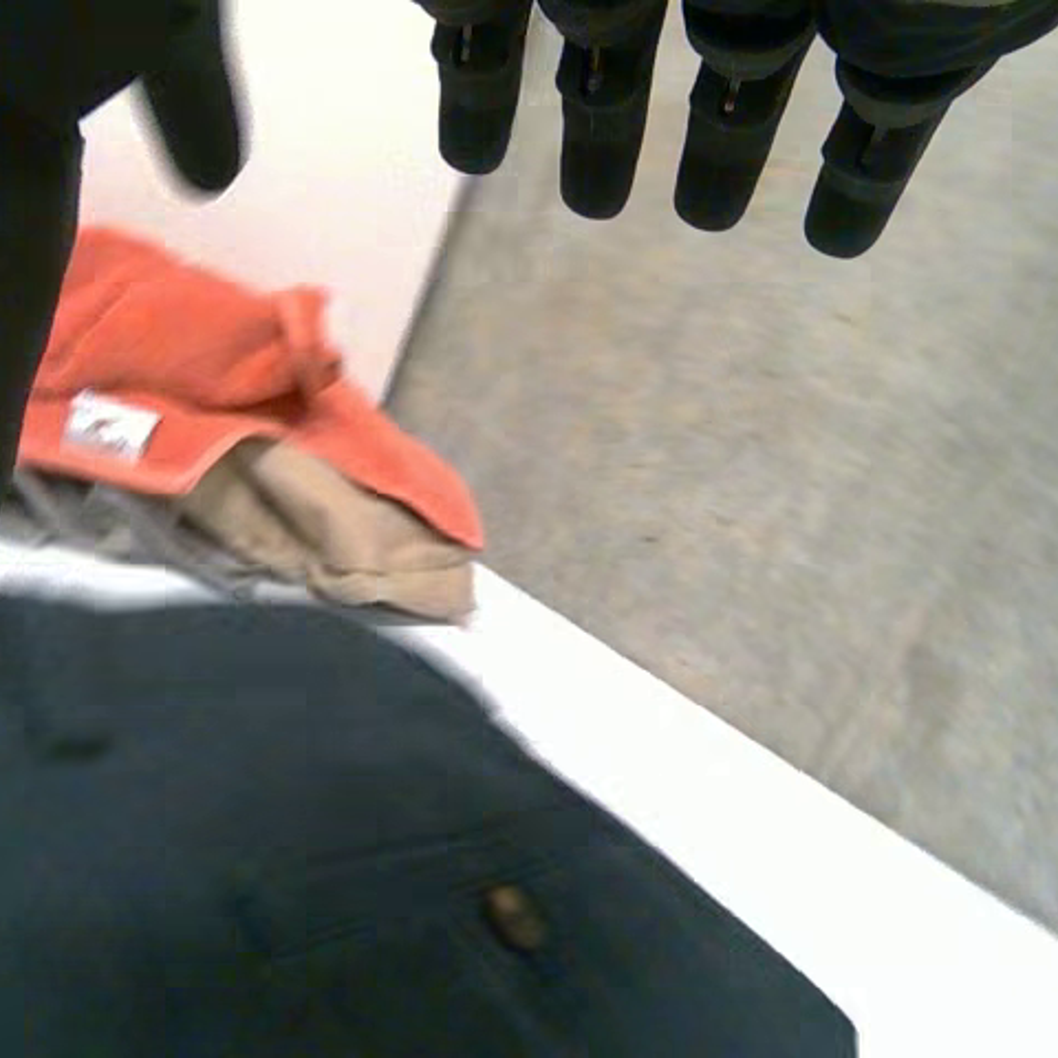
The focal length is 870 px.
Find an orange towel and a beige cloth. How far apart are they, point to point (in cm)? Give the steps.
Orange towel: at (210, 362), depth ≈ 58.2 cm
Beige cloth: at (274, 501), depth ≈ 58.1 cm
Difference in the image plane ≈ 10.3 cm
Depth difference = 58.2 - 58.1 = 0.1 cm
Straight-line distance = √(difference in the image plane² + depth difference²) = √(10.3² + 0.1²) = 10.3 cm
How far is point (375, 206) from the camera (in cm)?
86.3
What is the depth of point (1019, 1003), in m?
0.429
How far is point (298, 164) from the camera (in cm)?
79.6
